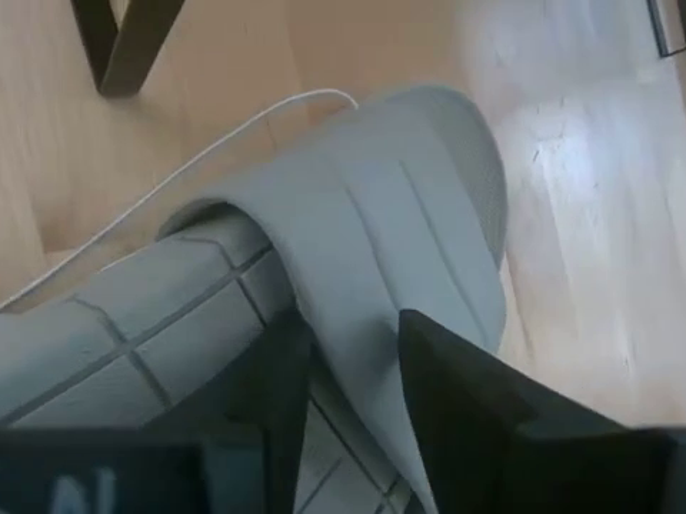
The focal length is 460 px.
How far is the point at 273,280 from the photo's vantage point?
0.100m

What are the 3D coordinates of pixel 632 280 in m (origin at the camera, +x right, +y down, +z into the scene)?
(0.180, 0.015, 0.295)

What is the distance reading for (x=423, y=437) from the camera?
0.096m

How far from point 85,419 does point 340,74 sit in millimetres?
142

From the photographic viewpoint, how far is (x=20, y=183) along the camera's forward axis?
0.105 metres

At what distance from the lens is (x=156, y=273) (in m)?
0.088

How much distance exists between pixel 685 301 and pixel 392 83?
292 mm

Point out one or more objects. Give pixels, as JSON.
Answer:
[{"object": "thin white cable", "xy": [263, 113]}]

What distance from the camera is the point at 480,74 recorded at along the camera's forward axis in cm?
22.2

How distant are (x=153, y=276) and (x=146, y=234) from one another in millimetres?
41

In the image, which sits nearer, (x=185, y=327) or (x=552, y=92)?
(x=185, y=327)

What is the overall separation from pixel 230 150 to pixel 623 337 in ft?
0.841

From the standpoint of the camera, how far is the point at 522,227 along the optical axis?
0.755 feet

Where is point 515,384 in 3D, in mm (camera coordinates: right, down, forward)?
(24, 18, 67)

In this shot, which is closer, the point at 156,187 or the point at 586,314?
the point at 156,187

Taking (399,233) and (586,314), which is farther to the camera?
(586,314)

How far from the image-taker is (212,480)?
0.039 meters

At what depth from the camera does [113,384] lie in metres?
0.078
